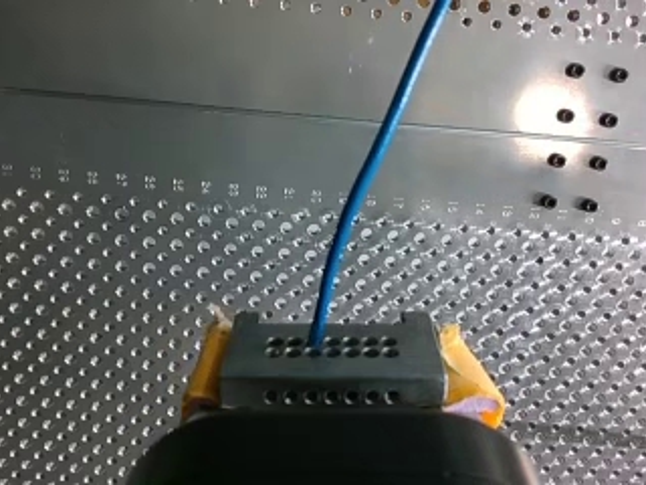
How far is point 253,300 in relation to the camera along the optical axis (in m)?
0.464

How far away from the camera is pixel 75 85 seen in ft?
1.371

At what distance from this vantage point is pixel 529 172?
43.7 centimetres

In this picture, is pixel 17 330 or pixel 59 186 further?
pixel 17 330

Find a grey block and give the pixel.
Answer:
(376, 380)

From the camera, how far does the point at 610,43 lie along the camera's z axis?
1.355 ft

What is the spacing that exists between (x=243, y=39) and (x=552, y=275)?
0.926 ft

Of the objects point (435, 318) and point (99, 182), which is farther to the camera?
point (435, 318)

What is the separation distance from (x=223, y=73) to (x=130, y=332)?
0.208 meters

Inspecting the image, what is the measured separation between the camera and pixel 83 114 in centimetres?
42.3

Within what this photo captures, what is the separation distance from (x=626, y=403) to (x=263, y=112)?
0.367 m

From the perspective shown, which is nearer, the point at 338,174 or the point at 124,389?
the point at 338,174

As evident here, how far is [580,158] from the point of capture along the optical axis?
43.4cm

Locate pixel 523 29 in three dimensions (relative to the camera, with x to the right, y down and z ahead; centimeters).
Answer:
(13.3, -14.1, 41.0)

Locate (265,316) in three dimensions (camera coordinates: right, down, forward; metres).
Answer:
(-0.044, 0.057, 0.466)

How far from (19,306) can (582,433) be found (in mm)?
459

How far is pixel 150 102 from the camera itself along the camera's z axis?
423 millimetres

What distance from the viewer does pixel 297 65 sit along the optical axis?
0.415 meters
